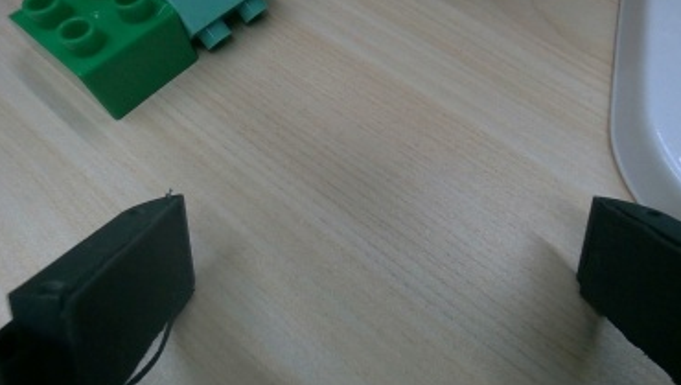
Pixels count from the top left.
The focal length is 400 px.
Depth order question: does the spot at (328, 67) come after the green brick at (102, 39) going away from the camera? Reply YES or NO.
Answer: YES
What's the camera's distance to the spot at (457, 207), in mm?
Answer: 106 mm or so.
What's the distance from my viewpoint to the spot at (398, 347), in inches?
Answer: Depth: 3.6 in.
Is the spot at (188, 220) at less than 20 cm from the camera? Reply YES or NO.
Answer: YES
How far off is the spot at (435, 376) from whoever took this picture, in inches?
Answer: It's roughly 3.5 in from the lens.
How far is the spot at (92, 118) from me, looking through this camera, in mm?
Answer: Estimated at 121 mm.
